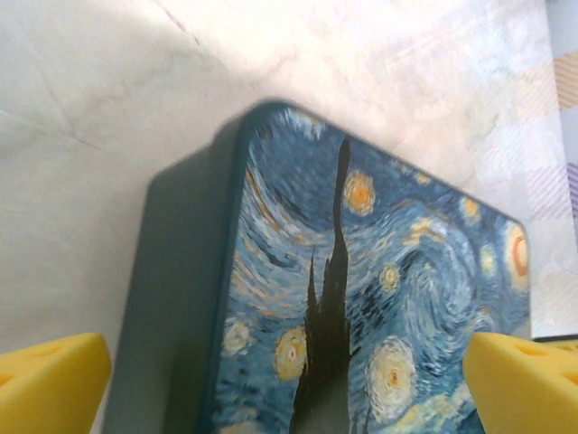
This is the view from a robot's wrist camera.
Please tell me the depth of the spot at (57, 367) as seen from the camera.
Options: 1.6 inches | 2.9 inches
2.9 inches
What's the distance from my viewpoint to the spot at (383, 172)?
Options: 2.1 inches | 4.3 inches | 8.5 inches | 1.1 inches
4.3 inches
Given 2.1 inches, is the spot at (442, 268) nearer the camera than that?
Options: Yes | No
No
